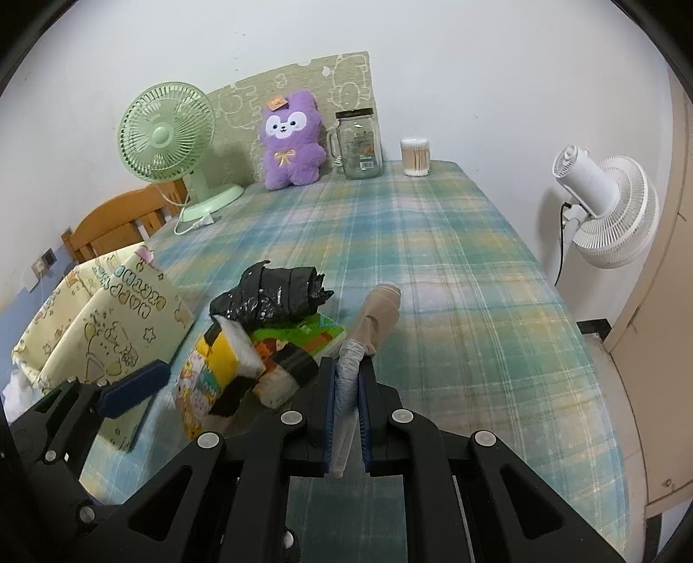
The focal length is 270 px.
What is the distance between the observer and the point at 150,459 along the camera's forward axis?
13.1cm

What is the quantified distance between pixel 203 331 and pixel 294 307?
119mm

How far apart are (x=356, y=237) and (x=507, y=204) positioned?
51.3 centimetres

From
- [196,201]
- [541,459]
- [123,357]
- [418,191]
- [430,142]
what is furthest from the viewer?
[196,201]

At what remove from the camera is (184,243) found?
0.412m

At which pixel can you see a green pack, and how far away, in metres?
(299, 335), 0.171 metres

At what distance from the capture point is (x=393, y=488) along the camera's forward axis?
11.3 centimetres

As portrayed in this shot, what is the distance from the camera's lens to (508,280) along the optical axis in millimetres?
211

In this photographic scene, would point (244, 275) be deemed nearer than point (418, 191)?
Yes

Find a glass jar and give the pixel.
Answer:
(359, 144)

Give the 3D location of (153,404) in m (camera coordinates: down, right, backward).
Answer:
(0.090, -0.161, -0.170)

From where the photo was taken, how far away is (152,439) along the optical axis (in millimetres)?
145

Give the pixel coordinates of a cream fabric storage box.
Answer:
(108, 328)

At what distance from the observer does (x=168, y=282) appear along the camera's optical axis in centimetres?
20.3

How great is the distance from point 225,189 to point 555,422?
70.0cm

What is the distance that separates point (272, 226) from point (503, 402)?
35.6cm

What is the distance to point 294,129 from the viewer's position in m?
0.449

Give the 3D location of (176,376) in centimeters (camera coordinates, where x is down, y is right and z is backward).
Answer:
(6.8, -14.4, -18.9)

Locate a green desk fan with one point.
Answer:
[166, 134]

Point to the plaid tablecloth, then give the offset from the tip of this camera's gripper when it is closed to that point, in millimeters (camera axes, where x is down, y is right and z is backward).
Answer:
(455, 269), offset (-64, 103, -106)

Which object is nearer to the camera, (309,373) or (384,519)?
(384,519)

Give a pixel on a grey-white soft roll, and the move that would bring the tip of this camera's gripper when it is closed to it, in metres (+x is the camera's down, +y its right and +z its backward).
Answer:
[352,355], offset (-0.012, 0.002, 0.019)

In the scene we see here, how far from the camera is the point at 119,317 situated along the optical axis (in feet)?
0.483
